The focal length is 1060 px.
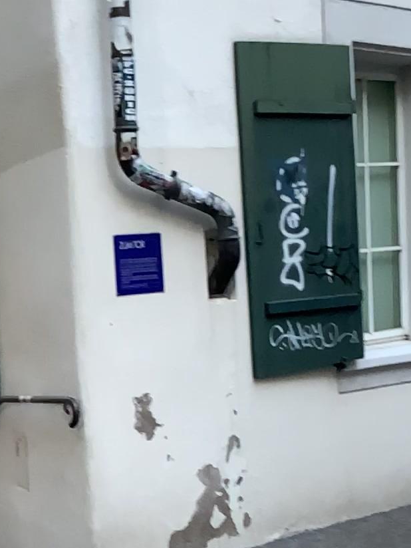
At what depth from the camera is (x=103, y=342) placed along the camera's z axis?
4785 millimetres

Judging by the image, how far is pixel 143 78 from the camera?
15.9 ft

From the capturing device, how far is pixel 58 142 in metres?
4.80

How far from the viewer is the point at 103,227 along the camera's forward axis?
4811 mm

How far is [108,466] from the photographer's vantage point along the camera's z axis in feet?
15.6
